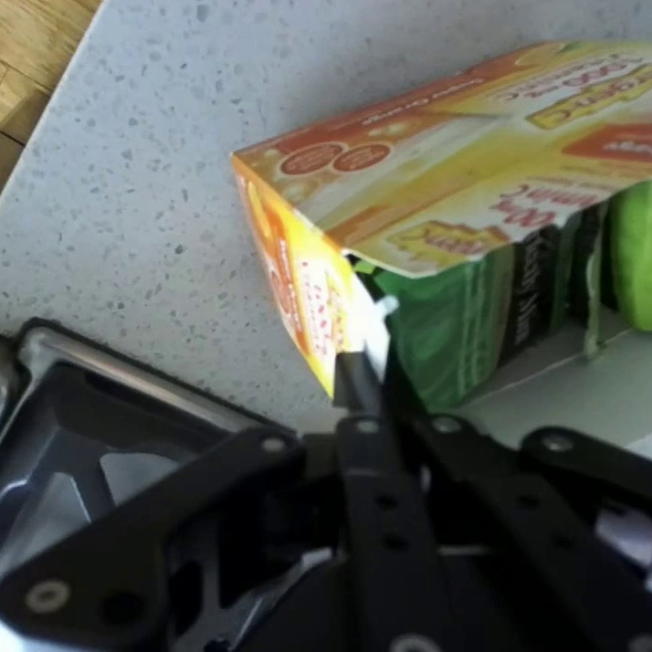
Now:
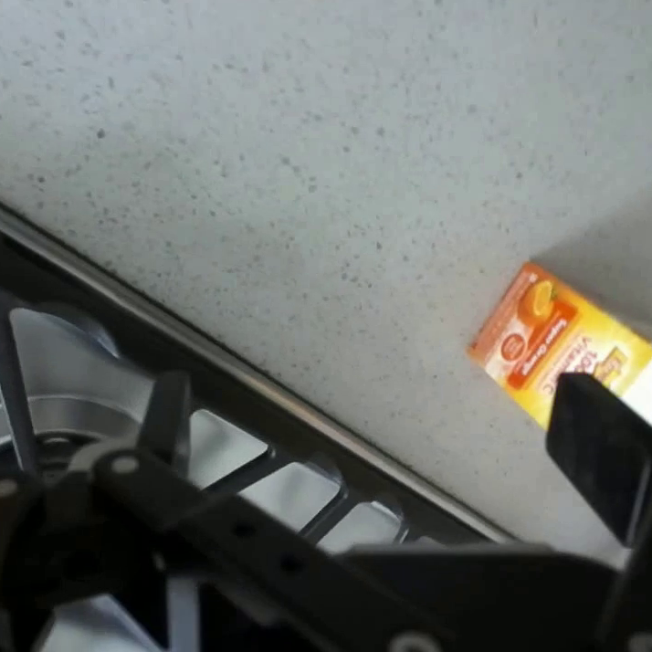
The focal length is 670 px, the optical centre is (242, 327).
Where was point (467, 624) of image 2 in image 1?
on the gripper
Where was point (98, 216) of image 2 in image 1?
[185, 336]
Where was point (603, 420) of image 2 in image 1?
on the gripper
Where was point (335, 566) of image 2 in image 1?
on the gripper
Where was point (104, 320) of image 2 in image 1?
[203, 451]
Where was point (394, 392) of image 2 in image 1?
hidden
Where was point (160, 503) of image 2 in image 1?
on the gripper
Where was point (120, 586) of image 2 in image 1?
on the gripper
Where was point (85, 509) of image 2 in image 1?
on the gripper
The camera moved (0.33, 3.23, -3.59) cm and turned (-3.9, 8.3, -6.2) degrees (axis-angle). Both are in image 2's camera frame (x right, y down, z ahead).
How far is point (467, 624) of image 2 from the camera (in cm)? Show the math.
In image 1: it moves with the camera, so can't triangulate
Estimated depth ≈ 8.3 cm
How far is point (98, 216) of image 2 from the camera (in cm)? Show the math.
In image 1: (185, 336)
Lens distortion: small
Corrected for the turn = (185, 336) rotated by (3.9, -8.3, 6.2) degrees = (87, 278)
Shift in y = 278 - 216 = 62 px
Pixels from centre = 278 - 327 = -49 px
Depth = (focal length · move down - pixels from centre · move ahead) / shift = (670 · 3.23 - (-49) · (-3.59)) / 62 = (2164.1 - 175.91) / 62 = 1988.19 / 62 = 32.1 cm
